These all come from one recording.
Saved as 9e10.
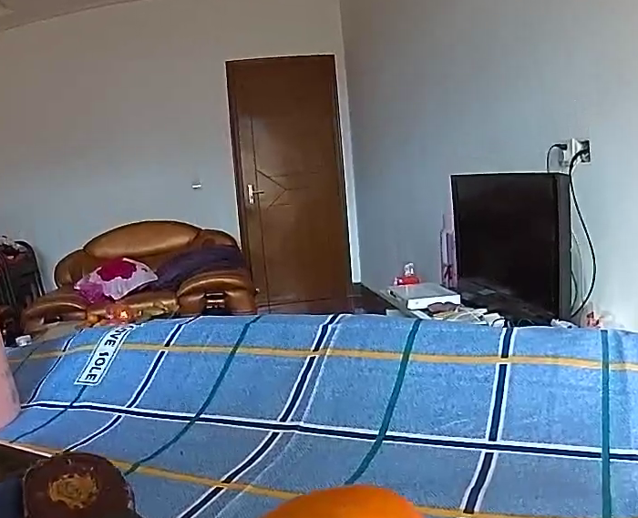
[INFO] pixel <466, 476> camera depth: 0.32m
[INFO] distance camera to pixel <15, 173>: 4.10m
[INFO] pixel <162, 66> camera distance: 4.27m
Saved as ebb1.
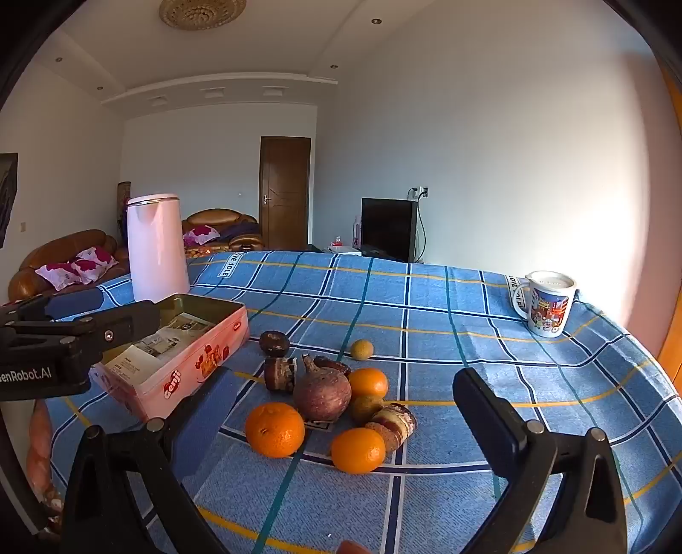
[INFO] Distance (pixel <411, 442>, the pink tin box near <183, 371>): 0.22m
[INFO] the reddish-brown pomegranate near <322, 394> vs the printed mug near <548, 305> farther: the printed mug
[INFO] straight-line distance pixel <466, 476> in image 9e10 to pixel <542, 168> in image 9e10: 1.79m
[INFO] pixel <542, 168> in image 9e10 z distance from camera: 1.89m
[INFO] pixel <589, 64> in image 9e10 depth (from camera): 1.53m
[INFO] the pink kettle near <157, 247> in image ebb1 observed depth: 0.41m
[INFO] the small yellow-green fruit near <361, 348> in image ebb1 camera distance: 0.30m
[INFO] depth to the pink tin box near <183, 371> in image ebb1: 0.22m
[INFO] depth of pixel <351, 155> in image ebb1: 2.79m
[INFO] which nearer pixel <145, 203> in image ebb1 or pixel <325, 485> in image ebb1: pixel <325, 485> in image ebb1
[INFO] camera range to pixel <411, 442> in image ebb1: 0.19m
